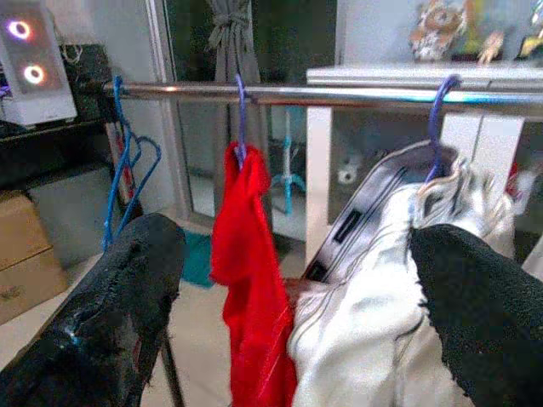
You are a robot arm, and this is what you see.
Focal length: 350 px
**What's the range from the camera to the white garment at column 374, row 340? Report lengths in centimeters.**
22.9 centimeters.

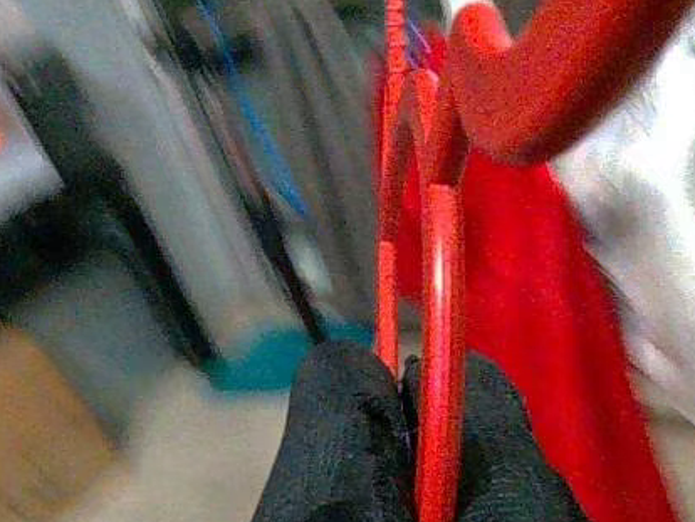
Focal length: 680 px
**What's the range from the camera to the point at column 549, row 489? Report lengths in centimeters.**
6.3 centimeters.

